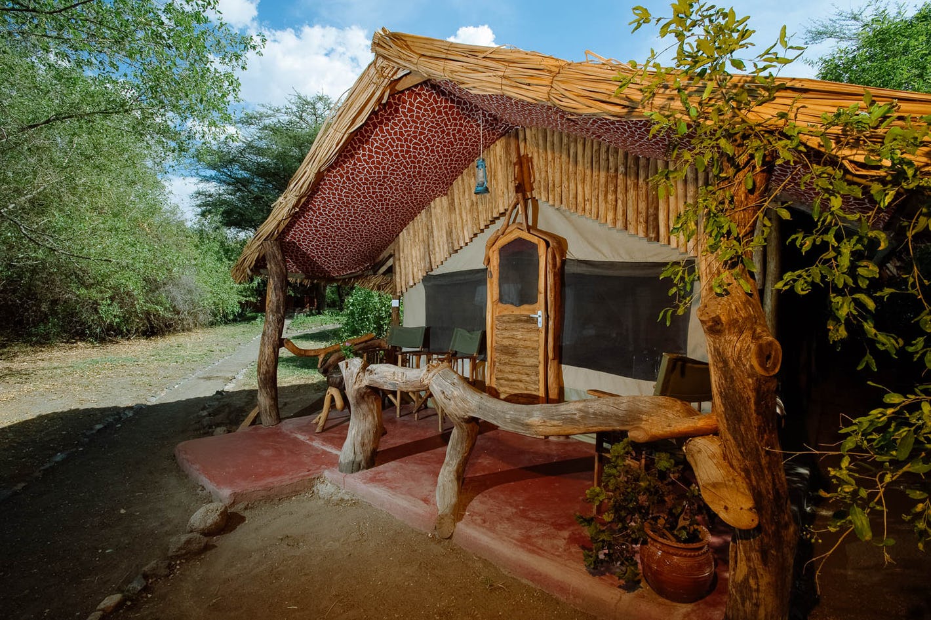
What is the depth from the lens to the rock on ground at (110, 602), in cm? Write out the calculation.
Edges: (101, 611), (123, 593)
Actual size across the line of sight ≈ 16.5 cm
Size in the image = √((123 − 101)² + (611 − 593)²) = 28 px
Focal length ≈ 460 px
Distance from the camera = focal length × actual size / size in the image = 460 × 16.5 / 28 = 271.1 cm
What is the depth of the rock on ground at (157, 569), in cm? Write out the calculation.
Edges: (141, 573), (170, 565)
Actual size across the line of sight ≈ 19.9 cm
Size in the image = √((170 − 141)² + (573 − 565)²) = 30 px
Distance from the camera = focal length × actual size / size in the image = 460 × 19.9 / 30 = 305.1 cm
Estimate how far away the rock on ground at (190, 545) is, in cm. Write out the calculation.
Edges: (167, 550), (209, 539)
Actual size across the line of sight ≈ 30.2 cm
Size in the image = √((209 − 167)² + (550 − 539)²) = 43 px
Distance from the camera = focal length × actual size / size in the image = 460 × 30.2 / 43 = 323.1 cm
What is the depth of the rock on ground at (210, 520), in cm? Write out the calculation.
Edges: (188, 520), (229, 520)
Actual size across the line of sight ≈ 30.6 cm
Size in the image = 229 − 188 = 41 px
Distance from the camera = focal length × actual size / size in the image = 460 × 30.6 / 41 = 343.3 cm
